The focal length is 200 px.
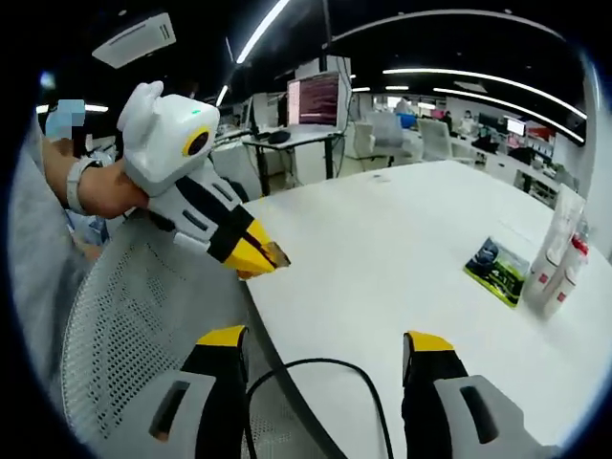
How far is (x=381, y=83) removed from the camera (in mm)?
4192

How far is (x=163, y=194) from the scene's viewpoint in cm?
12.5

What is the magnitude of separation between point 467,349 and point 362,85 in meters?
6.05

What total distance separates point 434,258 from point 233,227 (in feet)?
0.97

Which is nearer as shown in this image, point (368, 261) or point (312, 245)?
point (368, 261)

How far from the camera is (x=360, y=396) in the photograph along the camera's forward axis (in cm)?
14.4

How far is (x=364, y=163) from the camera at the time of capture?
10.774 ft

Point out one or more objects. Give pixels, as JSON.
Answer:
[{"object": "mesh chair", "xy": [134, 325]}, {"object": "bottles", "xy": [562, 253]}]

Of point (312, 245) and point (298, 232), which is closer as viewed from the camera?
point (312, 245)

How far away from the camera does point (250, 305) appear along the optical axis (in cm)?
24.7

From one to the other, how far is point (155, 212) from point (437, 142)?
2.09 meters

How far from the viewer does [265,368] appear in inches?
6.88

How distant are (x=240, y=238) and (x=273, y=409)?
166 millimetres

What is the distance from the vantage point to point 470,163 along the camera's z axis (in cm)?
153.5

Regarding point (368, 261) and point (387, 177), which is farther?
point (387, 177)

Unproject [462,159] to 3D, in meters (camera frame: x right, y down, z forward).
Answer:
(1.377, -0.765, 1.467)

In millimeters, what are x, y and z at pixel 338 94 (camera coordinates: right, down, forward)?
(66, -484, 549)

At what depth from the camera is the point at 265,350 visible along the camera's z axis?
0.19m
